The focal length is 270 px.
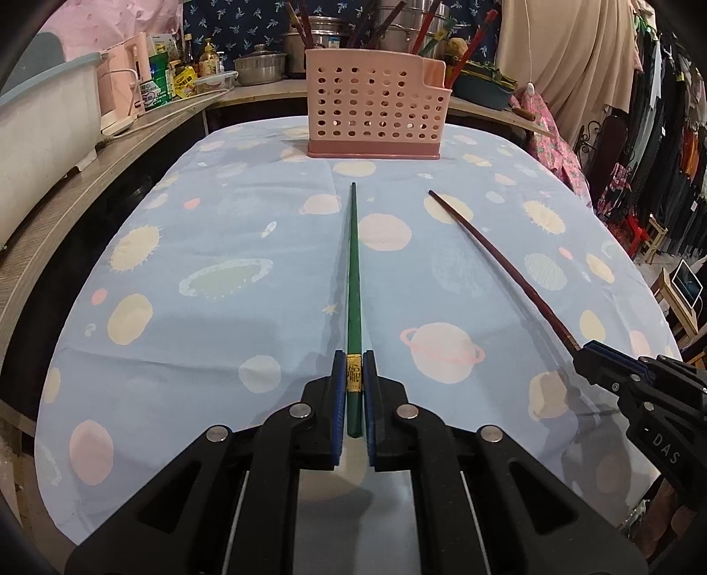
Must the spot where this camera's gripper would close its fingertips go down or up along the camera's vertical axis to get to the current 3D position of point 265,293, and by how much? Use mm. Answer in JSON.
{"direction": "up", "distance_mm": 30}

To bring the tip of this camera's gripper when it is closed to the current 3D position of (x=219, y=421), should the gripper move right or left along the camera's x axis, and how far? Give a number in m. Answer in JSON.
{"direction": "left", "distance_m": 0.072}

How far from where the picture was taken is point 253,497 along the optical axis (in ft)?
0.134

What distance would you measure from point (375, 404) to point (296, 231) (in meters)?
0.171

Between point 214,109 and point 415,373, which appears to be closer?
point 415,373

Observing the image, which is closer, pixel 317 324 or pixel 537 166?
pixel 317 324

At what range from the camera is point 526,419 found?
12.3cm

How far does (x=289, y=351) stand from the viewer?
151 mm

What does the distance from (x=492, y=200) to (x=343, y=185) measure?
0.173 meters

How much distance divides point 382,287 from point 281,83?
2.840ft

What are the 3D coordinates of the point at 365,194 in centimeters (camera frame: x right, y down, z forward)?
(1.1, -9.2, 26.1)

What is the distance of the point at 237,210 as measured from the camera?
0.239 m

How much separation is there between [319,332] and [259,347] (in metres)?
0.038

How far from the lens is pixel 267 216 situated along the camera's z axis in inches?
9.17

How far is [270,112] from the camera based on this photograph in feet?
2.017

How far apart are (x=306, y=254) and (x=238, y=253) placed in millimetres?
56

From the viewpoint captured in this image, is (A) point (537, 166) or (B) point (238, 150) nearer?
(B) point (238, 150)

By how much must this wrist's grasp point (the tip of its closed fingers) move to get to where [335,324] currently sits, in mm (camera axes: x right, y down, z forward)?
(-11, -12, 33)

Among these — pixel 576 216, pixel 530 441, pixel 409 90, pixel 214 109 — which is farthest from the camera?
pixel 214 109

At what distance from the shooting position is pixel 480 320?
0.169 metres

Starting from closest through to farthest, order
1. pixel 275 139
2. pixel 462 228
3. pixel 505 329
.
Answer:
pixel 505 329 < pixel 462 228 < pixel 275 139

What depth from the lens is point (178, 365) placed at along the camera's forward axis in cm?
13.7

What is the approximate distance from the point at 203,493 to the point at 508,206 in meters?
0.344

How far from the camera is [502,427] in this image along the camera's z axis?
0.398 feet

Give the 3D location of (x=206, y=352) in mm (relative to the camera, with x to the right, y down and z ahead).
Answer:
(-90, 40, 145)

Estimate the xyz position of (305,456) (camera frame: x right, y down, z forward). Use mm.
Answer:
(-13, 45, 62)

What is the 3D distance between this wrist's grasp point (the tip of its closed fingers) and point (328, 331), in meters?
0.035
